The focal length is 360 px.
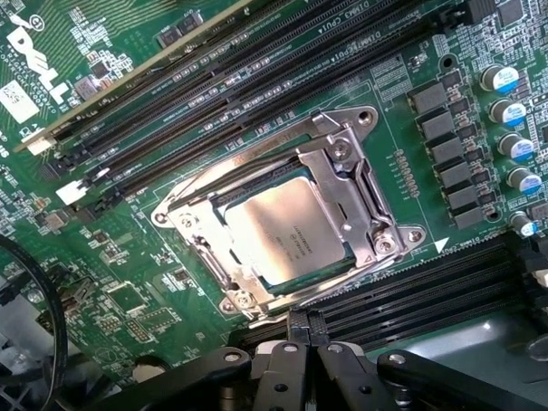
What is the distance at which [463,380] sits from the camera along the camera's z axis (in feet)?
0.280

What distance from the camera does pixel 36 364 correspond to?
22.7 cm

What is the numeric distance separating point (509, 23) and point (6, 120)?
185 millimetres

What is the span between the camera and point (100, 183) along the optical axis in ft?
0.461

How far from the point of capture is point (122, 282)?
17.4 cm

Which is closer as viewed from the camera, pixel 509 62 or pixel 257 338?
pixel 509 62

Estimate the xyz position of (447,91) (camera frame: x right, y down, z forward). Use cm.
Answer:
(6.1, -4.0, 12.5)

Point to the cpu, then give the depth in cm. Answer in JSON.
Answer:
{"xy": [291, 232], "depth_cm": 14.5}

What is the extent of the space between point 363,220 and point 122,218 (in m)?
0.104

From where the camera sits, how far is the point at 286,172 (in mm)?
137

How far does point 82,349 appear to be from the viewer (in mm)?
200

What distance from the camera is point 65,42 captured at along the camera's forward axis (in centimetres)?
12.6

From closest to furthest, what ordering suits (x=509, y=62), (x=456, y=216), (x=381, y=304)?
(x=509, y=62), (x=456, y=216), (x=381, y=304)

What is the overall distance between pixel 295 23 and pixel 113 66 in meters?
0.067

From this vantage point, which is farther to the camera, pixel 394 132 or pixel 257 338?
pixel 257 338

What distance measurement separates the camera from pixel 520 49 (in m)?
0.117

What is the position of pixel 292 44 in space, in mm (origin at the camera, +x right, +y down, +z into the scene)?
(6, -54, 121)

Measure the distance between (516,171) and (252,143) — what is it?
10.1cm
